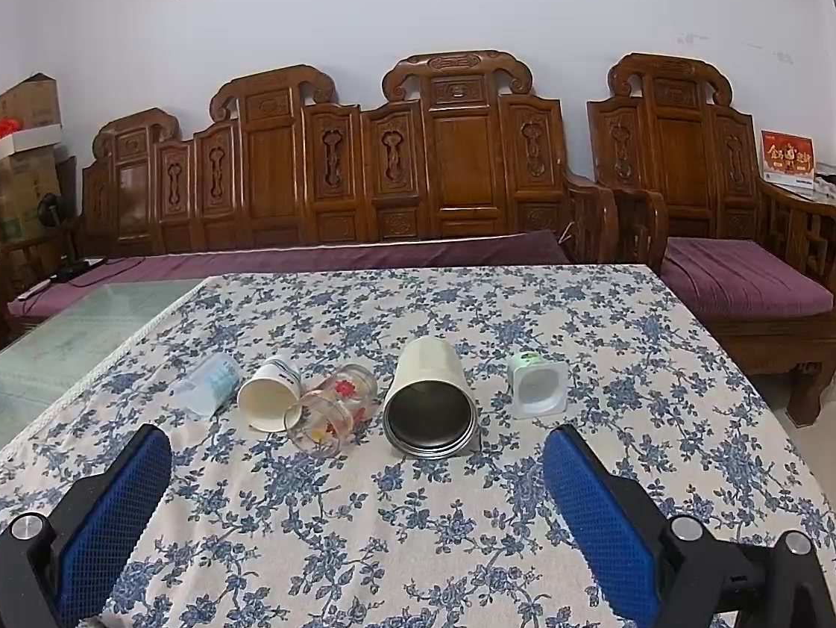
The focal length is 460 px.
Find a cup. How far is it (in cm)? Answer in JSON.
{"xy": [274, 387], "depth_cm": 49.1}
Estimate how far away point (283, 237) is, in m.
1.684
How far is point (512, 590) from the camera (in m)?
0.282
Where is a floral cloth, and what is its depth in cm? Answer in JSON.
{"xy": [369, 589], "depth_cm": 30.3}
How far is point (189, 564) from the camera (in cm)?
33.5
